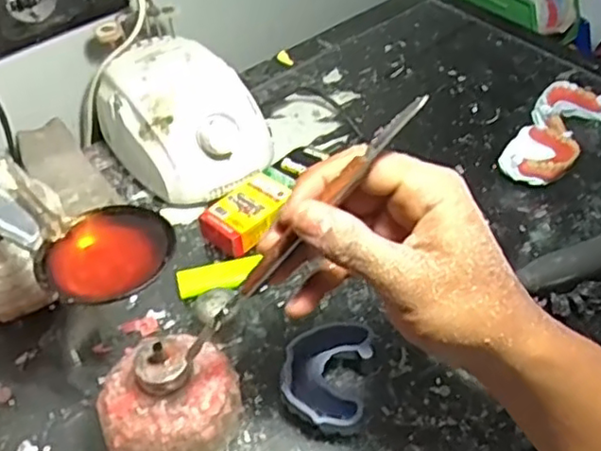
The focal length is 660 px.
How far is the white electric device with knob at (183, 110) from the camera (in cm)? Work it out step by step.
Endpoints: (131, 46), (228, 190)
Real size ≈ 14.5 cm
Apparent size = √((228 − 131)² + (190 − 46)²) = 174 px
Distance = focal length × real size ÷ apparent size = 660 × 14.5 ÷ 174 = 55.0 cm
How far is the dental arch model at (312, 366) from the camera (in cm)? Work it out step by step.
Endpoints: (328, 324), (327, 433)
Real size ≈ 7.0 cm
Apparent size = √((328 − 327)² + (433 − 324)²) = 109 px
Distance = focal length × real size ÷ apparent size = 660 × 7.0 ÷ 109 = 42.4 cm
